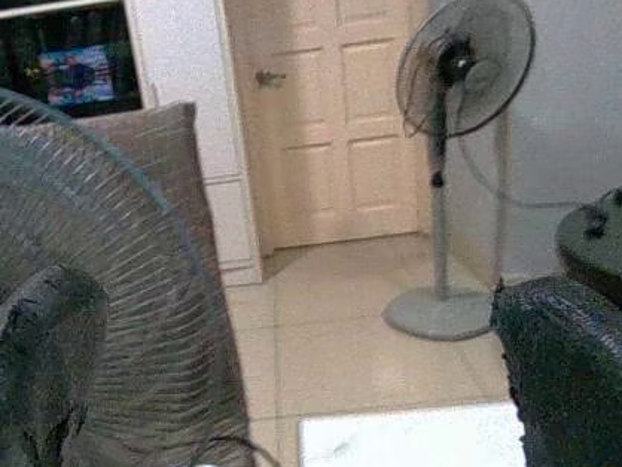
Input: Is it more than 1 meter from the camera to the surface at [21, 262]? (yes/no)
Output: No
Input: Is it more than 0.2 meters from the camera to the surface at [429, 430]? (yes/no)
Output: Yes
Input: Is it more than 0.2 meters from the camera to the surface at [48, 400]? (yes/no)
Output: No
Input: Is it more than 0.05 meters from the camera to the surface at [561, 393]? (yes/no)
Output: Yes
